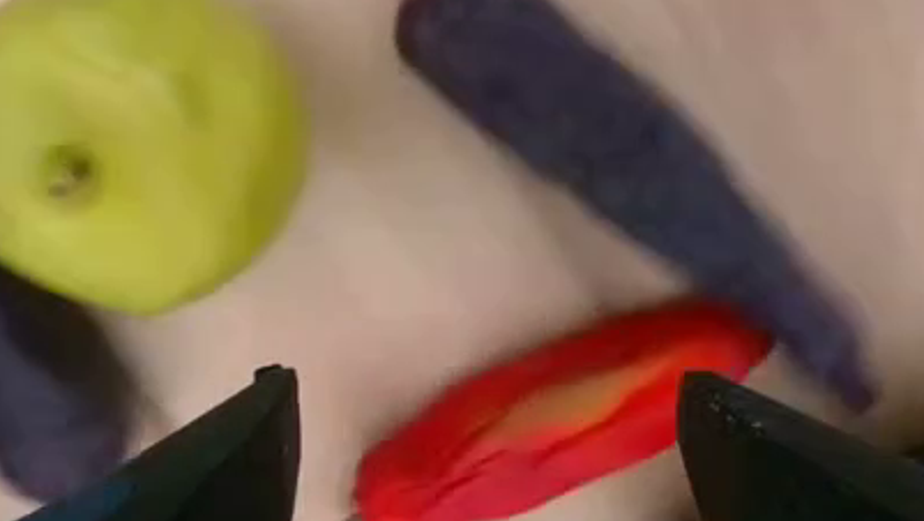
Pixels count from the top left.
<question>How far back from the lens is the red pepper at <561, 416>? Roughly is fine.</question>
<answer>20 centimetres</answer>
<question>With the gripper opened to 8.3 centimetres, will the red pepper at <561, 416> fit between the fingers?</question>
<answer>yes</answer>
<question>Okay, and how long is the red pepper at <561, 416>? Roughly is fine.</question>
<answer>12 centimetres</answer>
